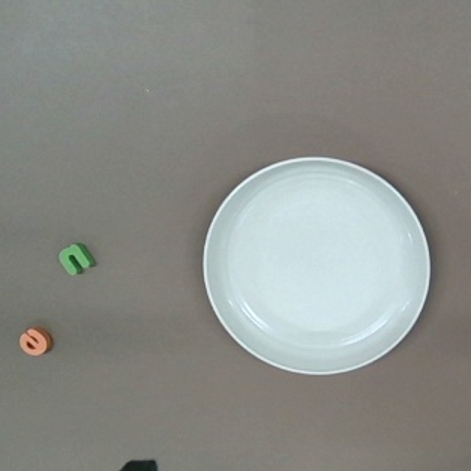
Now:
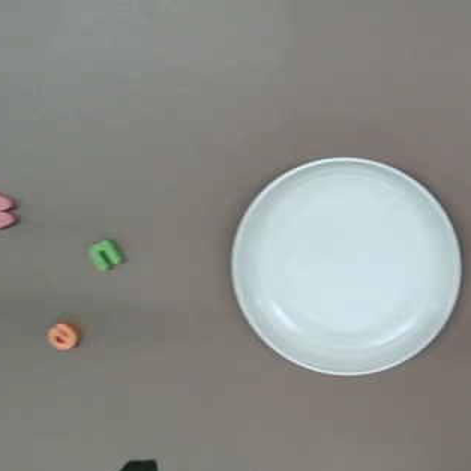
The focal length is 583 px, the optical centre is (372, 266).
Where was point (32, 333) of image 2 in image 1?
[2, 340]
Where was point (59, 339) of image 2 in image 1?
[30, 345]
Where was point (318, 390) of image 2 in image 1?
[294, 390]
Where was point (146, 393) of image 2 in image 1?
[120, 398]
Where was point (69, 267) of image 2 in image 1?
[39, 273]
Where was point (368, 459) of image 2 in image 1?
[345, 458]
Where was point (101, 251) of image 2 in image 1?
[70, 255]
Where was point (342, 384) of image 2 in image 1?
[318, 384]
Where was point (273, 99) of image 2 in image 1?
[240, 100]
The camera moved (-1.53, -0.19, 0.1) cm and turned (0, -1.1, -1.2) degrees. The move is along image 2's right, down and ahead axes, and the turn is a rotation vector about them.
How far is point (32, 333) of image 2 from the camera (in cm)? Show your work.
Same point in image 1: (2, 340)
Lens distortion: too large to triangulate
Depth by eye ≈ 56.0 cm
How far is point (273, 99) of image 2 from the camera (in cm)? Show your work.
Same point in image 1: (240, 100)
Lens distortion: small
With the camera's turn undone = (240, 100) rotated by (0, 1.1, 1.2) degrees = (255, 98)
Disparity in x = 255 − 273 = -18 px
Pixels from centre = 255 − 372 = -117 px
Depth = (focal length × move right − pixels from centre × move ahead) / disparity = (583 × (-1.53) − (-117) × 0.1) / (-18) = (-891.99 − (-11.7)) / (-18) = -880.29 / (-18) = 48.9 cm
